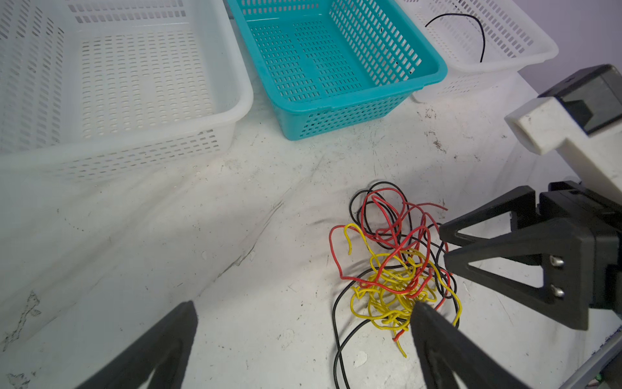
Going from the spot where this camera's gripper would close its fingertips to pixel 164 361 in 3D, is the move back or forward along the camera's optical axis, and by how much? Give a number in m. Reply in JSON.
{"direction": "back", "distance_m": 0.017}

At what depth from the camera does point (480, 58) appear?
47.0cm

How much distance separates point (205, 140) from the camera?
0.258 m

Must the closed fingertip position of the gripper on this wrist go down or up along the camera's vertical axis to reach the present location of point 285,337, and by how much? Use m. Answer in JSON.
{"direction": "down", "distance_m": 0.099}

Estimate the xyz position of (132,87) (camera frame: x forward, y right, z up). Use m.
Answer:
(0.333, -0.263, 0.148)

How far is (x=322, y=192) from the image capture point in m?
0.318

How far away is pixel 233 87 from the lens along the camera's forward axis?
0.257 metres

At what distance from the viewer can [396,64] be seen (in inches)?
14.38

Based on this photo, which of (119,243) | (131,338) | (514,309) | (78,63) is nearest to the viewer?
(131,338)

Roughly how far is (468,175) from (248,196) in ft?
1.198

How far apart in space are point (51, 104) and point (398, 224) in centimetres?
48.3

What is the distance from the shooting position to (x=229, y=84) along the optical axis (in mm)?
274

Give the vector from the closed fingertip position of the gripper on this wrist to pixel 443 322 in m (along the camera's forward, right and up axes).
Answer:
(-0.015, 0.051, 0.007)

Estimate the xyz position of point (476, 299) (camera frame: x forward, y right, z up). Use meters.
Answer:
(0.289, 0.227, -0.133)

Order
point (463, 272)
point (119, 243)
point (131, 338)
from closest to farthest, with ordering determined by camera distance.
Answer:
point (463, 272), point (131, 338), point (119, 243)

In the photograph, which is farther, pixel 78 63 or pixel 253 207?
pixel 78 63

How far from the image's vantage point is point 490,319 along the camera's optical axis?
28.1 cm

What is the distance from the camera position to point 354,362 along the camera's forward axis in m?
0.241

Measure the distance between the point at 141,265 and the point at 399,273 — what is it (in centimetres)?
30.7

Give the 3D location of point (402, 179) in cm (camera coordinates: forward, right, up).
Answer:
(34.8, 15.5, 1.8)

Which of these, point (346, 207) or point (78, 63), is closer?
point (346, 207)

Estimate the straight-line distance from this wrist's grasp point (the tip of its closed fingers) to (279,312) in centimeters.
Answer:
17.6

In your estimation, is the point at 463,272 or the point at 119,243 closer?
the point at 463,272

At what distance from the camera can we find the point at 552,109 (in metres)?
0.138

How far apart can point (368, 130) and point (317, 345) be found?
0.307 metres

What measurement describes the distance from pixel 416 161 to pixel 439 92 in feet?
0.430

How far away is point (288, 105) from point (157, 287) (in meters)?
0.235
